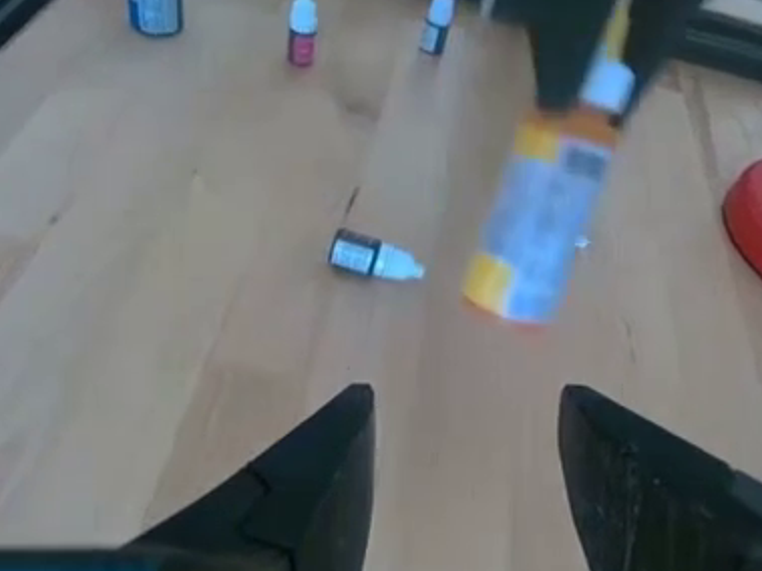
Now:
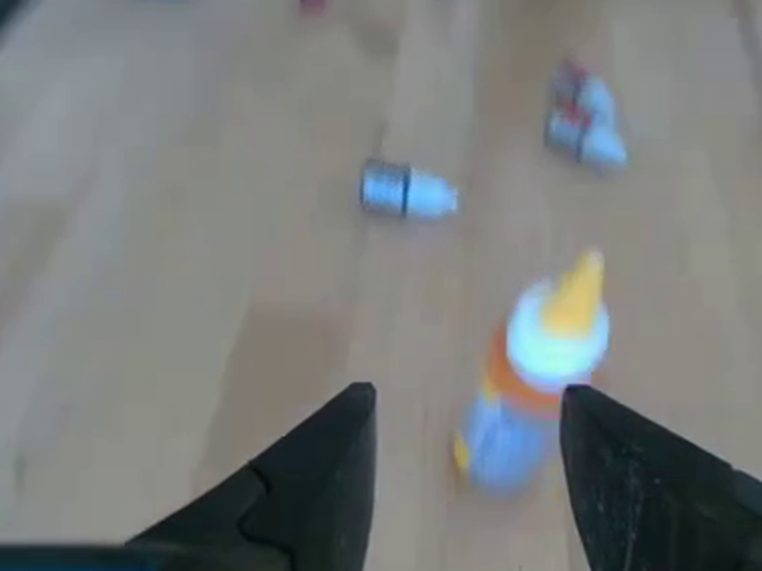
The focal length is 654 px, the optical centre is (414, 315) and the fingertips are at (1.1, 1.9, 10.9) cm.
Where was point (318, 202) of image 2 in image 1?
[286, 261]
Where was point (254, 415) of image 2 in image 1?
[206, 466]
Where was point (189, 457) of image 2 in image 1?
[138, 501]
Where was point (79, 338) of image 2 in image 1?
[32, 374]
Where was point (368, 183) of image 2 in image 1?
[338, 249]
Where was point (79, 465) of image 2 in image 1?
[22, 505]
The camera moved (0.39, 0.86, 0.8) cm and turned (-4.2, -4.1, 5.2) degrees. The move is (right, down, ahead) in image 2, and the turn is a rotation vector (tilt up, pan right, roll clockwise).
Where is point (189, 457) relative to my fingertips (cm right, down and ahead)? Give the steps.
In image 1: (138, 501)
Lens distortion: small, but the point shifts too little to triangulate reliably
Depth by eye ≈ 24.5 cm
Right of the camera = (x − centre x) × depth / focal length = (189 − 414) × 24.5 / 654 = -8.4 cm
Down from the camera = (y − centre y) × depth / focal length = (457 − 315) × 24.5 / 654 = 5.3 cm
Offset = (right, down, depth) − fingertips = (-8.4, 5.3, 24.5) − (1.1, 1.9, 10.9) = (-9.5, 3.4, 13.6) cm
Between the fingers? no
